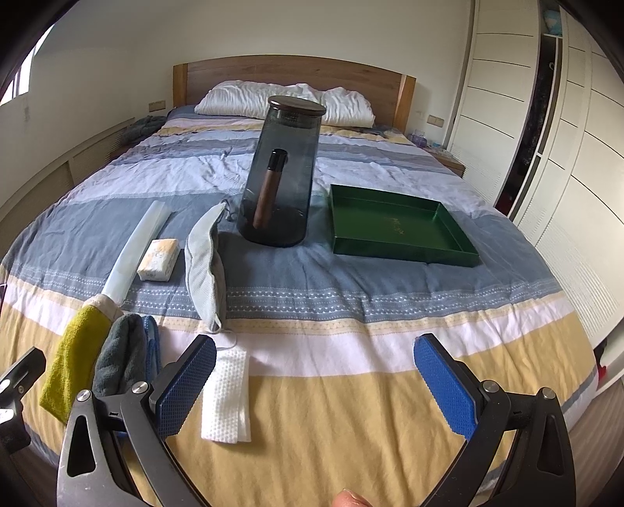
1. How far into the scene is the striped bedspread at x=351, y=280, counting from the camera? Tell me briefly.
Maybe 363 mm.
2. How far into the scene is the surface at x=402, y=379, counting from the camera? Tell me briefly.
Maybe 256 mm.
3. How far into the scene is the surface at x=305, y=415, counting from the camera? Tell me briefly.
Maybe 214 mm.
4. How far into the scene is the surface at x=233, y=435, counting from the camera? Tell me briefly.
Maybe 175 mm.
5. How far into the scene is the surface at x=286, y=220, counting from the camera? Tell me briefly.
Maybe 385 mm.
6. How far into the scene is the surface at x=221, y=359, counting from the camera? Tell me briefly.
Maybe 229 mm.
